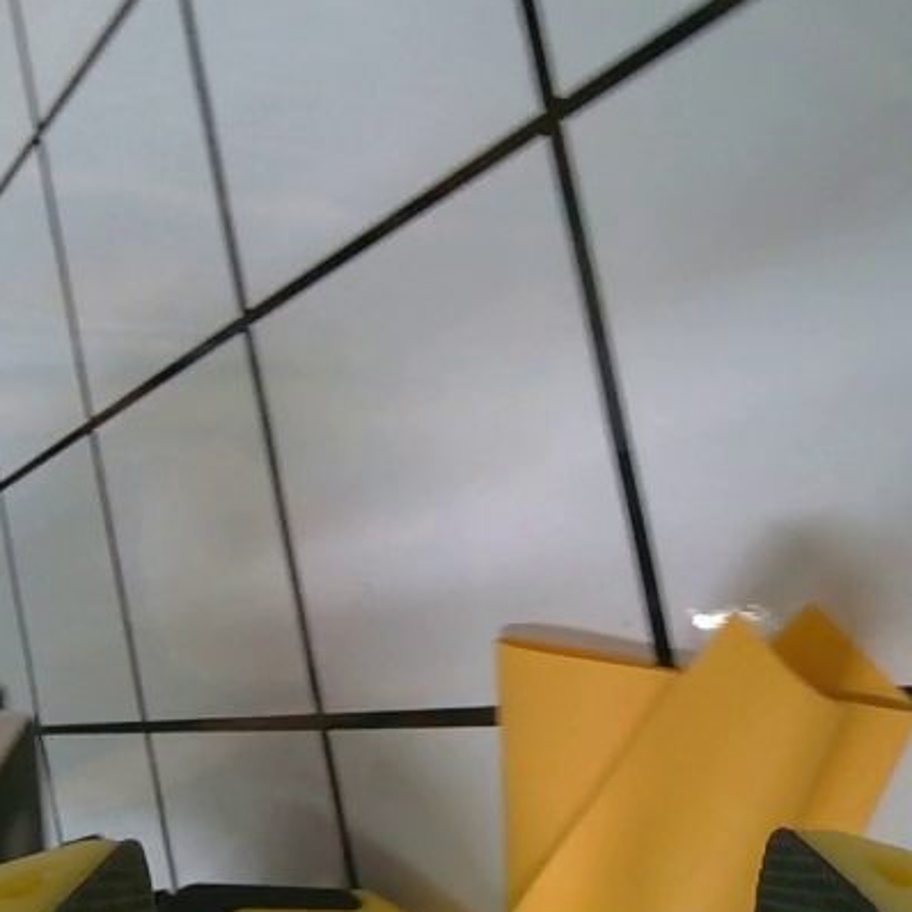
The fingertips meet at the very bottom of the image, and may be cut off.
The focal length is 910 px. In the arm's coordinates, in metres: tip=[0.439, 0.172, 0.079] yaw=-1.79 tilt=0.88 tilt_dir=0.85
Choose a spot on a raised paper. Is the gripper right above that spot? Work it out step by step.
Raised paper: at (665, 837)
Spot straight below the gripper: (727, 763)
Gap right in the picture ≈ -0.011 m
Gap up in the picture ≈ -0.015 m
Picture right, in the arm's axes = (cos(yaw), sin(yaw)) = (cos(-1.79), sin(-1.79)) = (-0.217, -0.976)
Picture up, in the arm's axes = (-sin(yaw), cos(yaw)) = (0.976, -0.217)
Move = gap right × picture right + gap up × picture up = -0.011 × (-0.217, -0.976) + (-0.015) × (0.976, -0.217) = (-0.012, 0.014) m
Target = tip + move = (0.439, 0.172) + (-0.012, 0.014) = (0.427, 0.186) m
Distance to move = √((-0.012)² + 0.014²) = 0.018 m
Lined up (within 0.02 m)? 0.018 < 0.02, so yes
